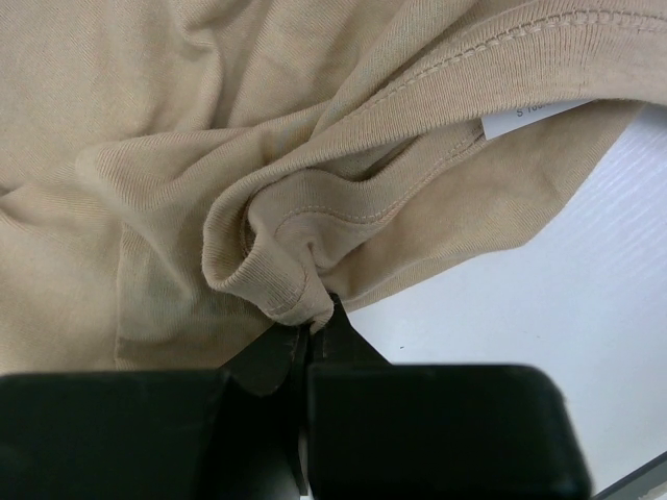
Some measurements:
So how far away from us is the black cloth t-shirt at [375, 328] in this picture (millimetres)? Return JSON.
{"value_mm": null}

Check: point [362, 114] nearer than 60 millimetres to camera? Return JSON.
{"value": false}

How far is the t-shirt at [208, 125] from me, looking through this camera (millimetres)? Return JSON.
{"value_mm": 131}

